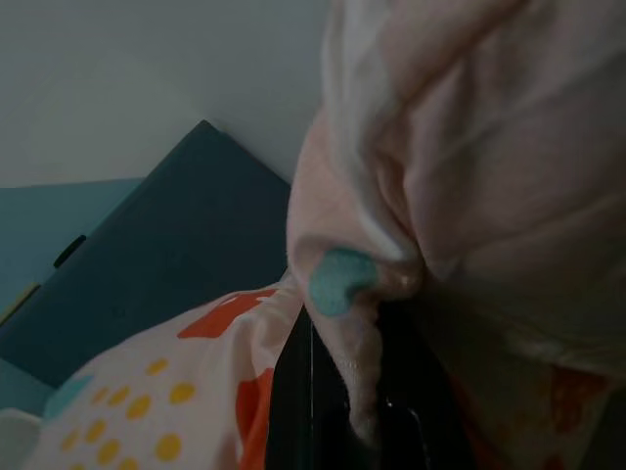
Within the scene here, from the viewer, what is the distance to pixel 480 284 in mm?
72

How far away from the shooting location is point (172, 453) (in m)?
0.121

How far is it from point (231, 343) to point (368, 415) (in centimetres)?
7.4

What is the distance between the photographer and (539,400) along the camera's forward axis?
0.326 feet

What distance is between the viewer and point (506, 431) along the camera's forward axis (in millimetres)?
97

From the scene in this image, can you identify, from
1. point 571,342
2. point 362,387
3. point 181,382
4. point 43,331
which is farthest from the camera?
point 43,331

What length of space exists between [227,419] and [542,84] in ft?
0.356

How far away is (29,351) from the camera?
84.2cm

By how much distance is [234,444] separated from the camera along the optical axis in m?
0.105

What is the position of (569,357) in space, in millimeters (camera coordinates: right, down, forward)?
(59, 29, 93)

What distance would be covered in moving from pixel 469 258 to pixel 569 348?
4.3cm

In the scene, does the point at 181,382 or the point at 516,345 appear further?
the point at 181,382

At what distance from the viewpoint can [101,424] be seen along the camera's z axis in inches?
5.75

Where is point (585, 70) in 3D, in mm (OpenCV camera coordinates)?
(49, -29, 72)

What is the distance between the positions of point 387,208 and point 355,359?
0.085 feet

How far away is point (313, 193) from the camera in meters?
0.078

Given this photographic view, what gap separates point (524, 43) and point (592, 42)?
13 mm

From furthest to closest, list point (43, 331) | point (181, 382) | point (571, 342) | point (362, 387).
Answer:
point (43, 331), point (181, 382), point (571, 342), point (362, 387)

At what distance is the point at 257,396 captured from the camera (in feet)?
0.350

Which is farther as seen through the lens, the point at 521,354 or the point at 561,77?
the point at 521,354

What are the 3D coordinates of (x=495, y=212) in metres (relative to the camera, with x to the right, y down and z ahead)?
(0.030, -0.003, 0.067)

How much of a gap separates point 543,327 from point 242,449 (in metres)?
0.076

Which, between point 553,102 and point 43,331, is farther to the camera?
point 43,331
